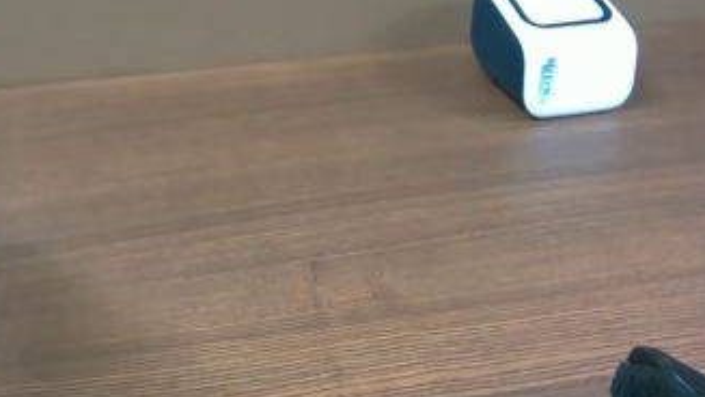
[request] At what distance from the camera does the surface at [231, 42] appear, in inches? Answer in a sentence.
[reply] The surface at [231, 42] sits 23.9 in from the camera.
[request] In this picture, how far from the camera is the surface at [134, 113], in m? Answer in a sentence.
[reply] The depth of the surface at [134, 113] is 0.534 m.
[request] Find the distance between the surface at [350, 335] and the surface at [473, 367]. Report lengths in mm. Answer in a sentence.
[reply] A straight line from the surface at [350, 335] to the surface at [473, 367] would be 58 mm long.
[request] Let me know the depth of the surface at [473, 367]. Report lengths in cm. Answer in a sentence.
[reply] The distance between the lens and the surface at [473, 367] is 33.7 cm.
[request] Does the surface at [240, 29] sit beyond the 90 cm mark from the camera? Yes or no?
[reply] no
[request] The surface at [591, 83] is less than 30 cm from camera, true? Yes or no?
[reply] no
